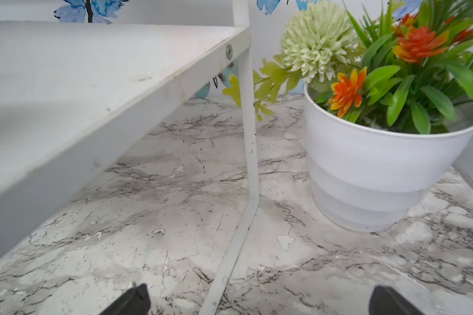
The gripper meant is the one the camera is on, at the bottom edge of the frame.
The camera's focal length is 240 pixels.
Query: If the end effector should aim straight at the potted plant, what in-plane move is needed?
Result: Move 3.6in to the right and 2.0in up to align with the potted plant.
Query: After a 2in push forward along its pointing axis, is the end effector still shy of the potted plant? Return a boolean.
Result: True
